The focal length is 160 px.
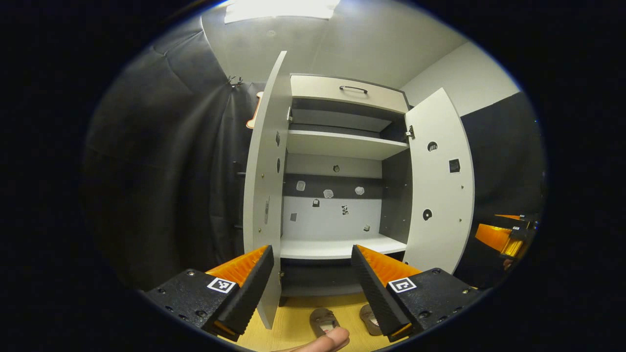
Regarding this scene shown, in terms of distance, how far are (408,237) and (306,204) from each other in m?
0.481

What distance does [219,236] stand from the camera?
0.665 m

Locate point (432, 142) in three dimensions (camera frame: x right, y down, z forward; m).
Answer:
(0.386, -0.129, 0.384)

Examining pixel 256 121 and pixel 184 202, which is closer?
pixel 256 121

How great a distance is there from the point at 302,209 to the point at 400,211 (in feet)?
1.450

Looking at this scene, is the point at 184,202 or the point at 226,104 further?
the point at 226,104

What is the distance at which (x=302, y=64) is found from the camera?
1535 millimetres

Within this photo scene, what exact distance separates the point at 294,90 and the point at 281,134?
0.962 feet

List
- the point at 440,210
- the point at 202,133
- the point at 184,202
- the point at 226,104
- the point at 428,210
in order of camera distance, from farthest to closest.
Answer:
the point at 226,104, the point at 202,133, the point at 184,202, the point at 428,210, the point at 440,210

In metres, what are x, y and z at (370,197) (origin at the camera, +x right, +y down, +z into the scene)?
(0.293, 0.113, 0.750)

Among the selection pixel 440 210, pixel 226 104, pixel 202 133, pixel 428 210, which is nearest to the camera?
pixel 440 210

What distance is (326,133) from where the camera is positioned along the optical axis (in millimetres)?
527

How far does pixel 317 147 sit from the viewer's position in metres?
0.654

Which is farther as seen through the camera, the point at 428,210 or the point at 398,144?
the point at 398,144

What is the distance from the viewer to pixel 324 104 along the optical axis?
22.55 inches

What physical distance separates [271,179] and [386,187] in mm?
604

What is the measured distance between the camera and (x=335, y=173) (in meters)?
0.746

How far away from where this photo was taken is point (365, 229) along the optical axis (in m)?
0.737

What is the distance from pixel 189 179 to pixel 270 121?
1.785 ft

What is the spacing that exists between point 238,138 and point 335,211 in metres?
0.694

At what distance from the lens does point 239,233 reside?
74.5cm

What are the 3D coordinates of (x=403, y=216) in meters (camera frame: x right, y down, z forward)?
(0.362, 0.176, 0.533)

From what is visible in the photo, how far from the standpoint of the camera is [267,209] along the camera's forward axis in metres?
0.276
